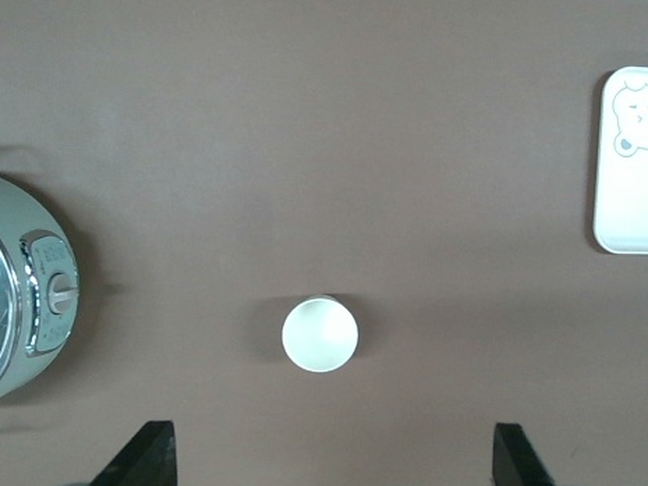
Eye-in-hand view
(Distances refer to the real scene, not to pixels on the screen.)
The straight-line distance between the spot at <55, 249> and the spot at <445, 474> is 51.1cm.
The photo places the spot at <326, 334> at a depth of 55.2cm.
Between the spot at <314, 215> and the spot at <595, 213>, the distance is 33.8cm.
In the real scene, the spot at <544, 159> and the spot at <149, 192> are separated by 45.8cm, point to point.
